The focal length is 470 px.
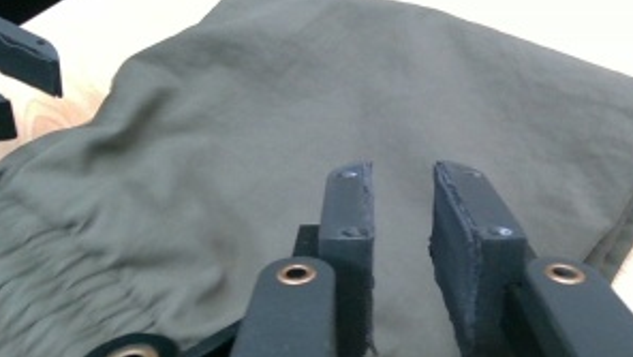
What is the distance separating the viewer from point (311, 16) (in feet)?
0.878

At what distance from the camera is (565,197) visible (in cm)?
17.8

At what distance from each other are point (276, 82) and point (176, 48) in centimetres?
7.2

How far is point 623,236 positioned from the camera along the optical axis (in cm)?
16.1

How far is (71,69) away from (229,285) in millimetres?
281

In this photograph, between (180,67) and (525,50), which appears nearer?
(525,50)

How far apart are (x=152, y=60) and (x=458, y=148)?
187mm

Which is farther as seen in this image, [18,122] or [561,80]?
[18,122]

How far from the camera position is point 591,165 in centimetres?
17.9

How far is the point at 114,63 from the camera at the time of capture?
14.72 inches

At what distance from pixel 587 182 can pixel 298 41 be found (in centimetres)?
16.4

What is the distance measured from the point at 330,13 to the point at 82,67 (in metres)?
0.230

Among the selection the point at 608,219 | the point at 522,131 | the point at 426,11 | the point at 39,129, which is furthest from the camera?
the point at 39,129

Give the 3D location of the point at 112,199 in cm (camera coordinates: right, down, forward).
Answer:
(-10.1, 1.1, 24.4)

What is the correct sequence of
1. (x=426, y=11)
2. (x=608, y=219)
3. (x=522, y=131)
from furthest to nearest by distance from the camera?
(x=426, y=11) → (x=522, y=131) → (x=608, y=219)

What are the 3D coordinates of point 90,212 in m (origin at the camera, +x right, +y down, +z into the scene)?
(-0.111, 0.017, 0.243)

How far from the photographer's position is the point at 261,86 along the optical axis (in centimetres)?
25.6

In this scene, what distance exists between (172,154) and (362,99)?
0.335 ft

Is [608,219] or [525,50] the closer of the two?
[608,219]

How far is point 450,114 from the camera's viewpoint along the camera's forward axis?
0.209m

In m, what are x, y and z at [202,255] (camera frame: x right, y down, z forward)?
(-0.050, 0.034, 0.212)

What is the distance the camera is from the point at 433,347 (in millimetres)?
156

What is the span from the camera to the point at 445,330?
0.520 feet
